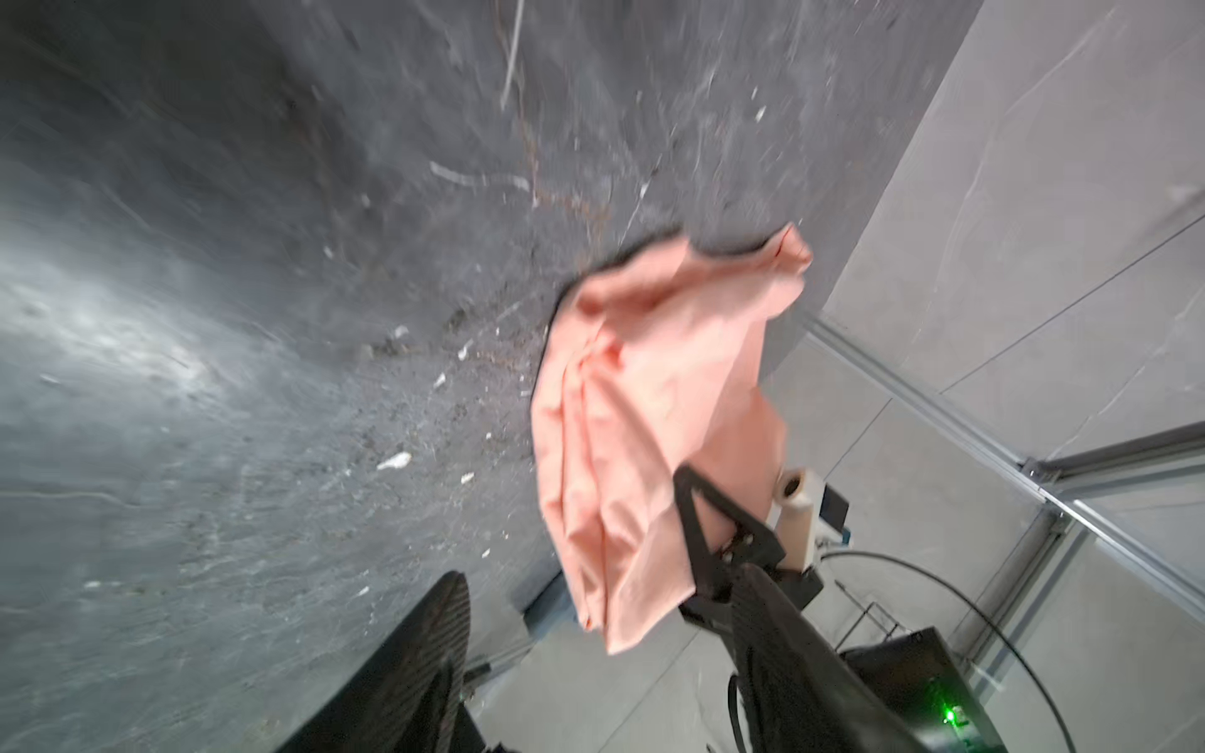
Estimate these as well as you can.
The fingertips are 9.1 cm off the table.
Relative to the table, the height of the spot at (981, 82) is 2.3 cm.
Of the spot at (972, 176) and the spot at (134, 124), the spot at (972, 176) is higher.
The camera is 10.0 cm above the table.
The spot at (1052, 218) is 14.5 cm above the table.
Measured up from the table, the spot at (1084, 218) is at 16.5 cm.
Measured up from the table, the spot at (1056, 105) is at 8.5 cm.
